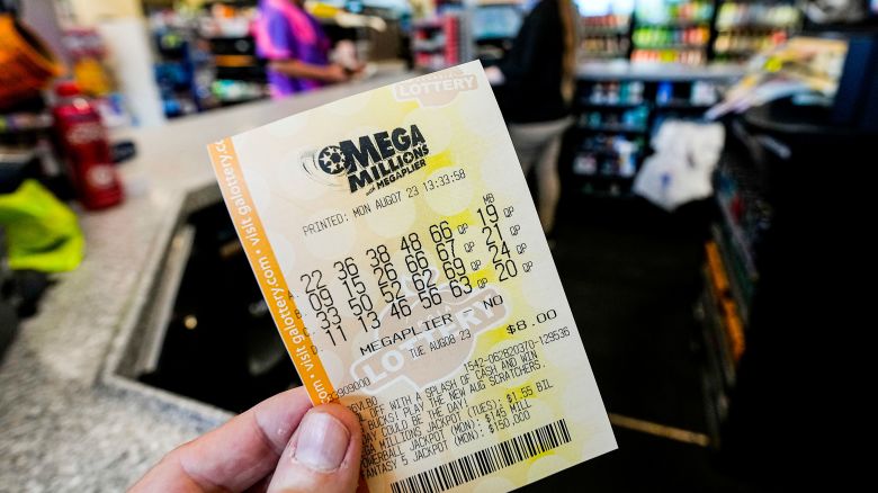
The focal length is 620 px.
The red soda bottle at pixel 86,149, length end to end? 22.5 cm
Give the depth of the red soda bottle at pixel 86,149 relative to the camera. 106.3 cm
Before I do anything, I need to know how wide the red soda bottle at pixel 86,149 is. 7.9 cm
